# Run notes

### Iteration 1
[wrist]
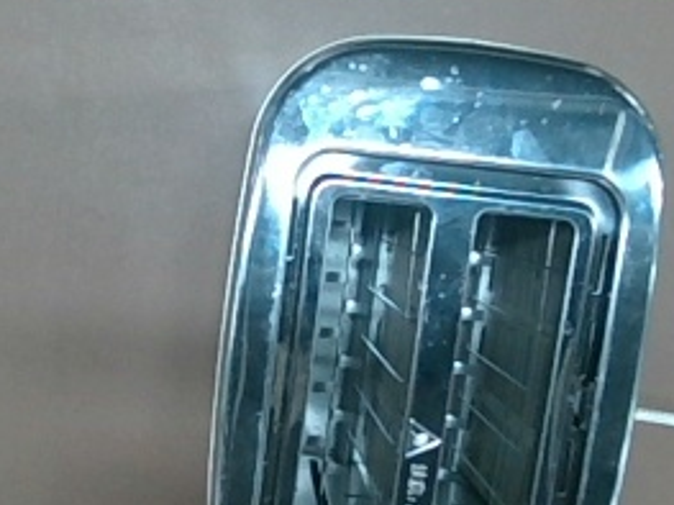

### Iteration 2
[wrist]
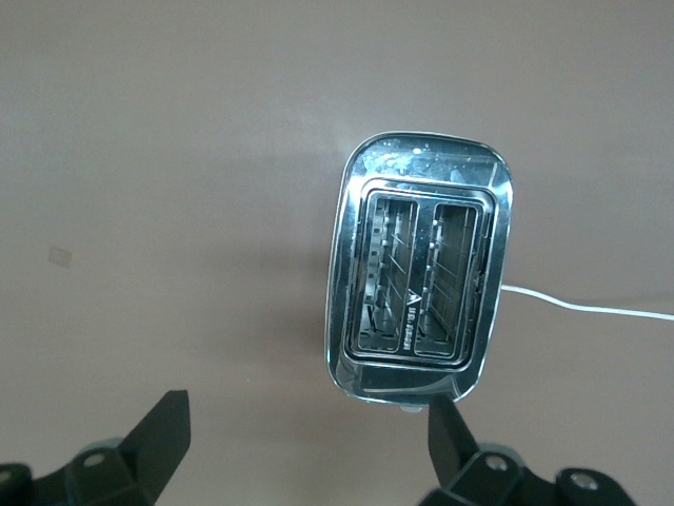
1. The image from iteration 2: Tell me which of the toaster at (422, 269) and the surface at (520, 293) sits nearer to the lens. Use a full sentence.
The toaster at (422, 269) and the surface at (520, 293) differ in depth, and the closer of them is the toaster at (422, 269).
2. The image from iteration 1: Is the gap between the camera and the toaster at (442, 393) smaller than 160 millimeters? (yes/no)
No.
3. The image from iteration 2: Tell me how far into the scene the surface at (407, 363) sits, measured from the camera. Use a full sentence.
The surface at (407, 363) is at a depth of 377 millimeters.
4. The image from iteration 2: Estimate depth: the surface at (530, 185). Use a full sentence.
Relative to the camera, the surface at (530, 185) sits at a depth of 534 millimeters.
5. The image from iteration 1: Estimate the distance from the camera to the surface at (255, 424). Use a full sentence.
Along the camera's viewing axis, the surface at (255, 424) is 358 millimeters out.
